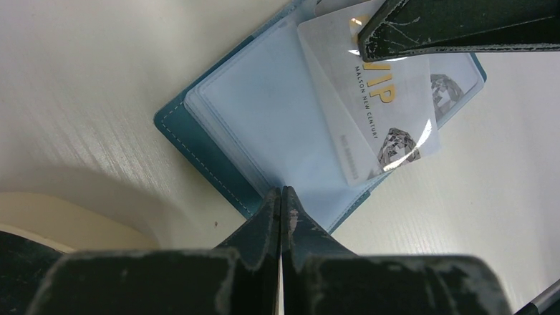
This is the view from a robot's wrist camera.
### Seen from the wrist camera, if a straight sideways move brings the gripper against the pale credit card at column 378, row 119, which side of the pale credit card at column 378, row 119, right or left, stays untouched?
right

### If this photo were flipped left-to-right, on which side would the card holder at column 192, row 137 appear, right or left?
right

